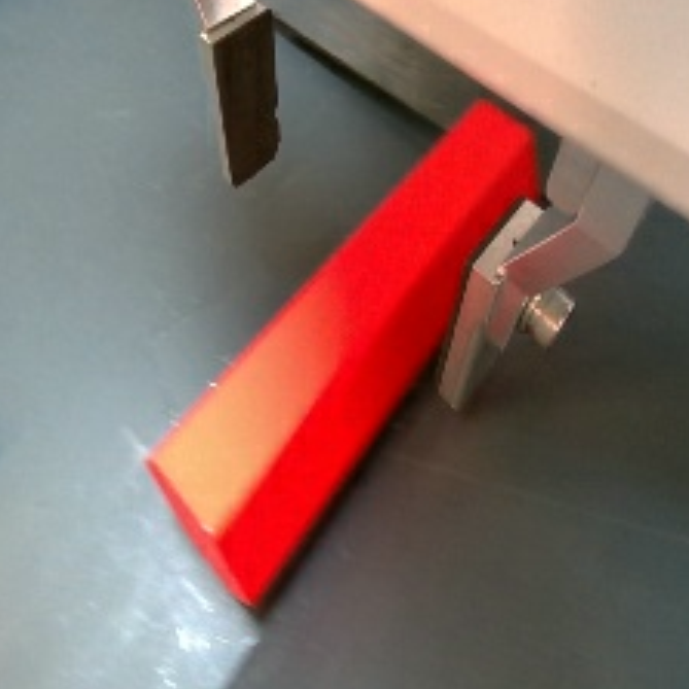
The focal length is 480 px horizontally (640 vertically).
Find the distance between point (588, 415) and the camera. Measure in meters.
0.112

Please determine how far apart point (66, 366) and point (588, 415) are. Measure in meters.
0.159

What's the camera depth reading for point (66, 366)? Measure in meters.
0.161

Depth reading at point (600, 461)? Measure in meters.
0.102

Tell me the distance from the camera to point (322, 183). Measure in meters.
0.209

